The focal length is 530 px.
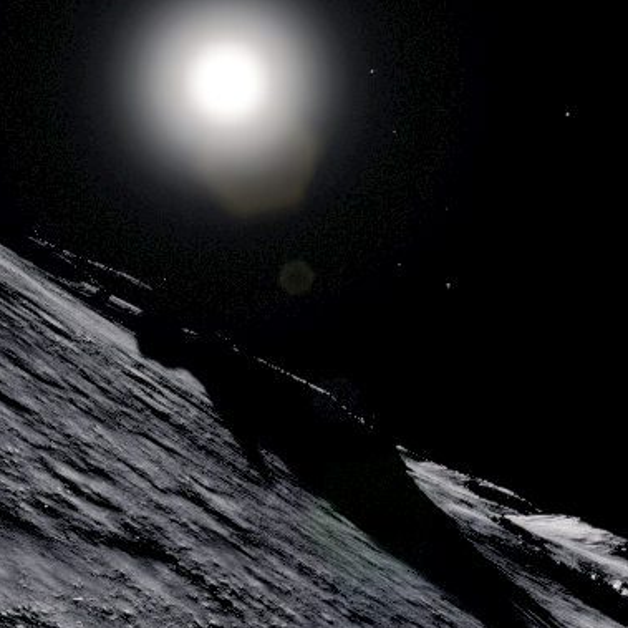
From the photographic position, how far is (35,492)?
7026mm

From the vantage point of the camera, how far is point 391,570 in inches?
599

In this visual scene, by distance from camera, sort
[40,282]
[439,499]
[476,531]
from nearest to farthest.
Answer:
1. [40,282]
2. [476,531]
3. [439,499]

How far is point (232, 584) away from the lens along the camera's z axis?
8.03 metres

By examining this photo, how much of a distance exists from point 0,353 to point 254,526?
22.6 ft

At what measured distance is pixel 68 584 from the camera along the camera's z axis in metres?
5.62

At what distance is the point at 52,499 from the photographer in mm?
7128

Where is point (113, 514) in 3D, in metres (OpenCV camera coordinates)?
(-2.99, 3.02, 7.81)

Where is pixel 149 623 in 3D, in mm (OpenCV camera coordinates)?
(-1835, 3486, 5813)

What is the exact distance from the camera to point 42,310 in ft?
66.6

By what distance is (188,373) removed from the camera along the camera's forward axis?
29157mm

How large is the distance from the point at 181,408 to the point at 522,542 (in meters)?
45.1

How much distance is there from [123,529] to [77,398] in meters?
5.59

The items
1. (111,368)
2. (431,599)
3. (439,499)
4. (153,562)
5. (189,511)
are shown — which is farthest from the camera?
(439,499)

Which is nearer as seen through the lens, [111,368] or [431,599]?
[431,599]

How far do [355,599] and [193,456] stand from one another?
212 inches

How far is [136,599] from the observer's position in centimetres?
611

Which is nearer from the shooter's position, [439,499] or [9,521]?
[9,521]

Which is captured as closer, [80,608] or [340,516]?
[80,608]

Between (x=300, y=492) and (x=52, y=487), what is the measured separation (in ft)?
37.7

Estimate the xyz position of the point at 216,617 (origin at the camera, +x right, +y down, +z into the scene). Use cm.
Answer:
(-128, 399, 681)

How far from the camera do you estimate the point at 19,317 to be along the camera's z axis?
16614mm

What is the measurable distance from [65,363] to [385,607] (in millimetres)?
10394
